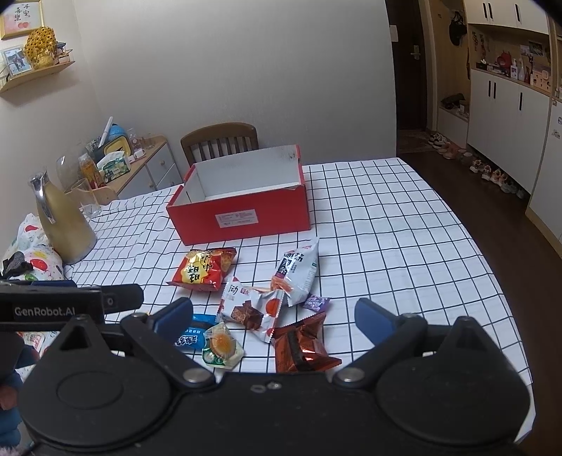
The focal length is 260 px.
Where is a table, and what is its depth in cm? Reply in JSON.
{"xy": [386, 228], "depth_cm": 48.6}
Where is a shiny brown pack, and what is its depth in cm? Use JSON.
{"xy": [302, 345], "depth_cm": 27.8}
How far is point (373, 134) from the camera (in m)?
1.300
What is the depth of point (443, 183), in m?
1.838
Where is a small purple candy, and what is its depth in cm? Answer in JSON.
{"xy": [316, 302], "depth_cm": 37.6}
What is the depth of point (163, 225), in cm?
64.0
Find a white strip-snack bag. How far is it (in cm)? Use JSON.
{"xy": [300, 268], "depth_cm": 41.0}
